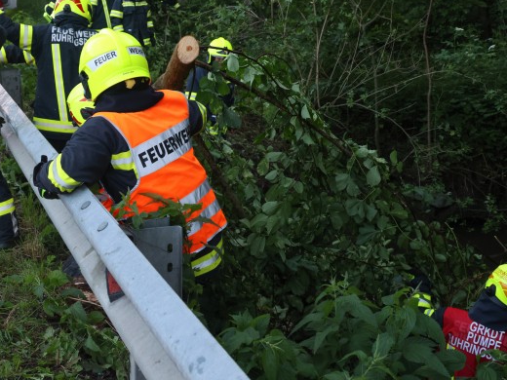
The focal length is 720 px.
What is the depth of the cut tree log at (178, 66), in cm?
374.2
